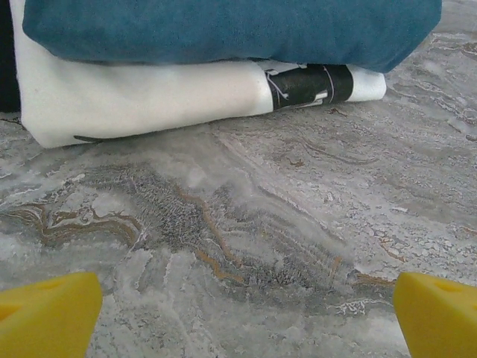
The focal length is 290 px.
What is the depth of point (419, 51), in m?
0.276
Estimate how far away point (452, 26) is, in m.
0.307
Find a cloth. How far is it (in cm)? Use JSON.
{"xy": [371, 35], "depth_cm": 16.7}
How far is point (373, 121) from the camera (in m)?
0.217
